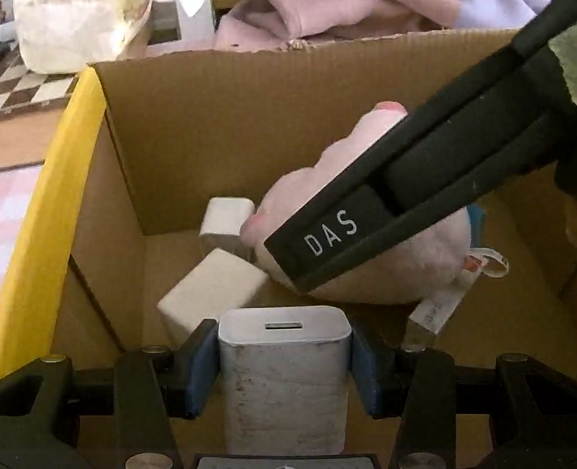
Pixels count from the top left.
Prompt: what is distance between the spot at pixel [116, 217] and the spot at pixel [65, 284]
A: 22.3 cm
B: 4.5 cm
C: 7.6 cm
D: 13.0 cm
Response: C

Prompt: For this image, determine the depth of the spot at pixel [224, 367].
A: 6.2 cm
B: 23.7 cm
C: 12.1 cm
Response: C

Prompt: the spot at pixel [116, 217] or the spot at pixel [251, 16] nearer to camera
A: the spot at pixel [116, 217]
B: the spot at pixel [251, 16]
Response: A

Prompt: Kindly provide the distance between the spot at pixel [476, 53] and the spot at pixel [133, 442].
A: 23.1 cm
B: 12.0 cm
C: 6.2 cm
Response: A

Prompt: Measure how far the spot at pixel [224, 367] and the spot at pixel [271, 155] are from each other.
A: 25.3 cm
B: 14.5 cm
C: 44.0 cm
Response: B

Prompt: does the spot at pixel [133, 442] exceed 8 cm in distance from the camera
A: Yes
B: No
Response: B

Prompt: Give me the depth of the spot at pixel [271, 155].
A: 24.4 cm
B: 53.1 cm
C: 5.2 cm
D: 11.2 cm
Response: A

